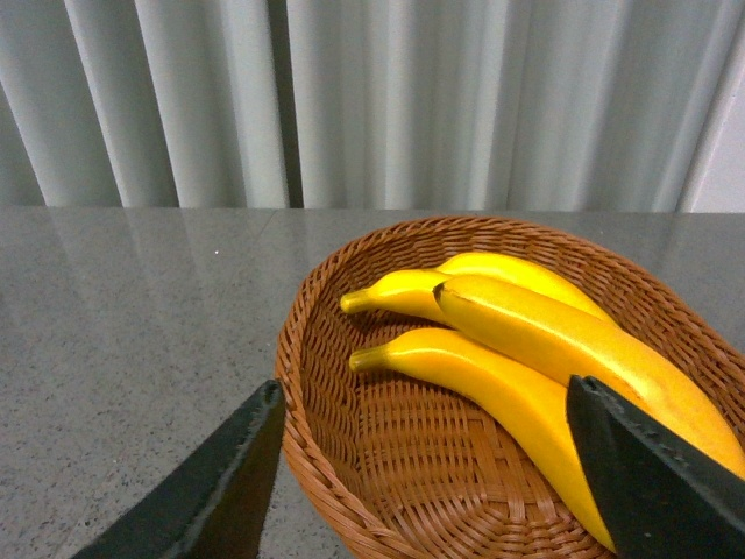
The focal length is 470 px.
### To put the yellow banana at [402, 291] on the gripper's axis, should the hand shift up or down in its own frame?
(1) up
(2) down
(2) down

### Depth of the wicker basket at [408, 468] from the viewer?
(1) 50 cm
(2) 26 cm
(2) 26 cm

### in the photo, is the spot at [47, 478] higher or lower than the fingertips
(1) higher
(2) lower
(2) lower

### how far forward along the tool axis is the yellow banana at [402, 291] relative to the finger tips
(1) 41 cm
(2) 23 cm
(2) 23 cm

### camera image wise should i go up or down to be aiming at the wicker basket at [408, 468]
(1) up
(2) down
(2) down

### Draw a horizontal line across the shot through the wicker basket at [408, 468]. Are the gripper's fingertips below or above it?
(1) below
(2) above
(2) above

